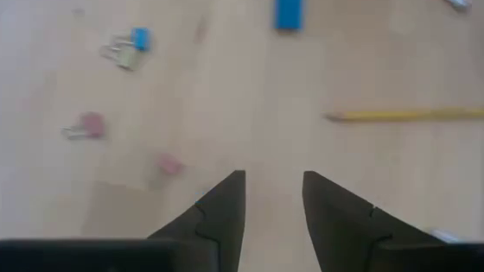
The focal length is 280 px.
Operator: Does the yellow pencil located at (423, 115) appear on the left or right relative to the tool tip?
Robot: right
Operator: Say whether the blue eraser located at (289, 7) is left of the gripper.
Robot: no
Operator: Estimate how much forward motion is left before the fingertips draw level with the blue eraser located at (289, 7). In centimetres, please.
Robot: 13.6
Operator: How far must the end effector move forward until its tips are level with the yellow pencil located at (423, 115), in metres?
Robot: 0.109
